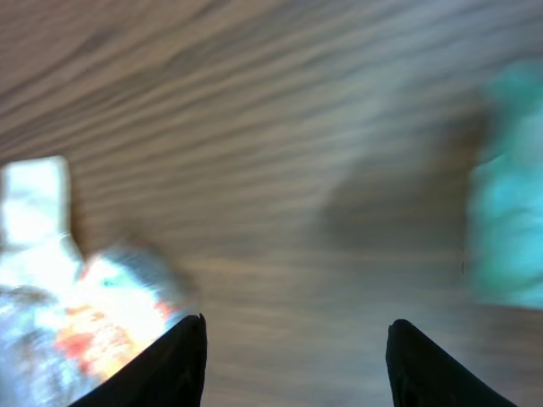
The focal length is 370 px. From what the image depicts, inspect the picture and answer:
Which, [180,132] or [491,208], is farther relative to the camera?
[180,132]

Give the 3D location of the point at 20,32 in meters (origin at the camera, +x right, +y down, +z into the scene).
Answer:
(-0.136, -0.094, 0.210)

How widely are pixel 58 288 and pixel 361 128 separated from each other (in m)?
0.201

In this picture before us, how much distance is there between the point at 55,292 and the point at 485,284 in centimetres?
23.3

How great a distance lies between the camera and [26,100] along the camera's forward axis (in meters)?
0.221

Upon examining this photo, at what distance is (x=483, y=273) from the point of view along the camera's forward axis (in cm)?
14.1

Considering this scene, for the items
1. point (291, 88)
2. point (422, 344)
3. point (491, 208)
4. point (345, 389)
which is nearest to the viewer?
point (422, 344)

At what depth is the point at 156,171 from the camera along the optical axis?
196 millimetres

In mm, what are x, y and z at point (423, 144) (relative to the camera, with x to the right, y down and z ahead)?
(60, -24, 140)

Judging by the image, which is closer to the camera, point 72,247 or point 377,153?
point 377,153

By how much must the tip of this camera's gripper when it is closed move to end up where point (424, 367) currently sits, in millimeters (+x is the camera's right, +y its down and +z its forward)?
(21, -4, -29)

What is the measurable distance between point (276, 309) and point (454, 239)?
3.62 inches

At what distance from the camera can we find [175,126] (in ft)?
0.605

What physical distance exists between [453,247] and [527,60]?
7.4 cm

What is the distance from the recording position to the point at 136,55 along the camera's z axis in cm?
18.4

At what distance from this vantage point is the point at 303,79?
154 millimetres

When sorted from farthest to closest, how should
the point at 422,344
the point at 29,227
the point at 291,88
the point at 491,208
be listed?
the point at 29,227
the point at 291,88
the point at 491,208
the point at 422,344

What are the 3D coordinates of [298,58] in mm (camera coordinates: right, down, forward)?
(11, -61, 153)

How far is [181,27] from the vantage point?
0.171 metres

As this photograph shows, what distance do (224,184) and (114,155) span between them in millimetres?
68

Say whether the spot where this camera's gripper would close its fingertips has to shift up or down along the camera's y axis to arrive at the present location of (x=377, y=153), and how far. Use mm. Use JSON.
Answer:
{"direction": "up", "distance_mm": 55}

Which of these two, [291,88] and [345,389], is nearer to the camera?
[291,88]

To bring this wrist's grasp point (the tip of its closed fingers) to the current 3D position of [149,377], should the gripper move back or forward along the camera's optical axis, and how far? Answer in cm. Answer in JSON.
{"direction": "back", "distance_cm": 3.0}

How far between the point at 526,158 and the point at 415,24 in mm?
63

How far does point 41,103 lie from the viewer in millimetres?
217

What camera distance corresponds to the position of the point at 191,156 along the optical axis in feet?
0.607

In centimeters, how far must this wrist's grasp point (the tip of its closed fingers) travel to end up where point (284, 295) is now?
8.9
